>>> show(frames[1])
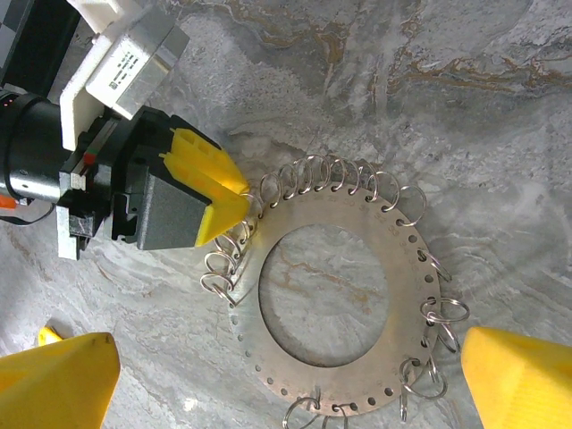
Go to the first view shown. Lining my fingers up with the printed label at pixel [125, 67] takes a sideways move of 6.8 centimetres left.
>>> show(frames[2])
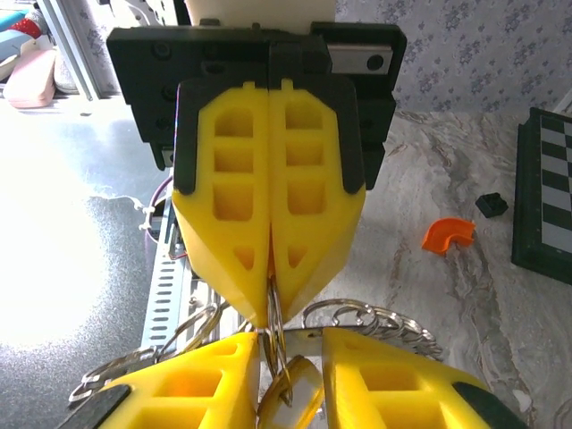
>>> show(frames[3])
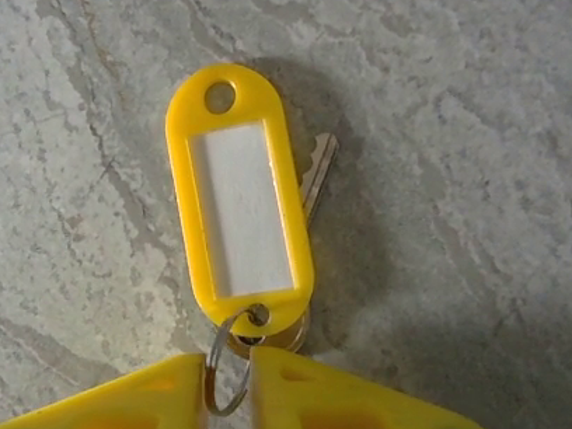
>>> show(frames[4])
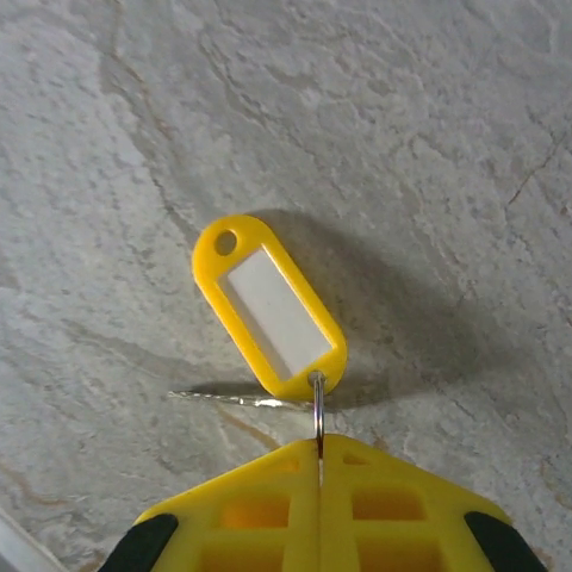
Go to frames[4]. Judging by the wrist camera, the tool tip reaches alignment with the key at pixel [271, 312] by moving up.
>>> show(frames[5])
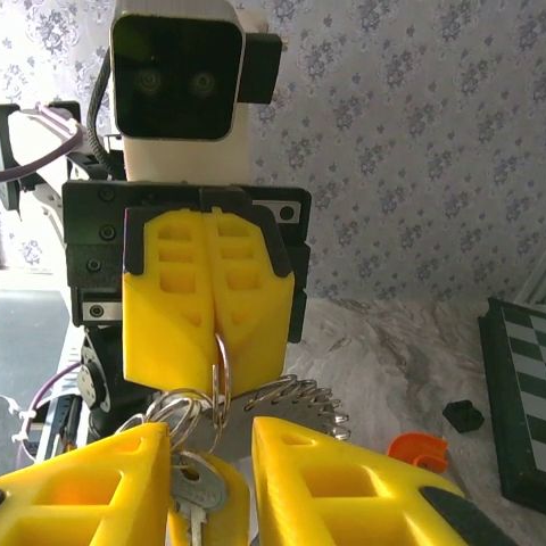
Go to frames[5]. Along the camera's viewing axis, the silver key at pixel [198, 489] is 10.4 centimetres out.
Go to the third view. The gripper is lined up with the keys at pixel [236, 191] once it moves 0.1 centimetres right and 2.6 centimetres up.
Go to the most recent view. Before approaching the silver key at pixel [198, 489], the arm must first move 0.3 centimetres left and 1.8 centimetres down.
